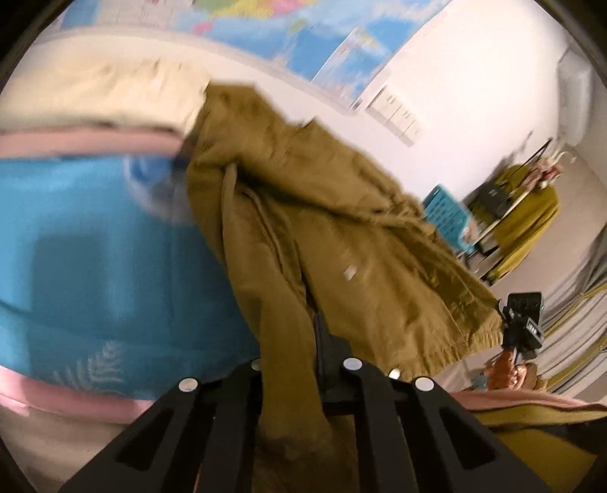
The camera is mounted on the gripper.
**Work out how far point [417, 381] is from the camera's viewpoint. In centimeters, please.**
About 6.8 cm

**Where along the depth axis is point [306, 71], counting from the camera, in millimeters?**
About 388 mm

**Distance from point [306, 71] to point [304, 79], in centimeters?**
About 2.0 cm

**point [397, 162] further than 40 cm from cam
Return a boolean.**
True

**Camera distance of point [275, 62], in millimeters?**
About 352 mm

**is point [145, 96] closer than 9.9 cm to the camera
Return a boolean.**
False

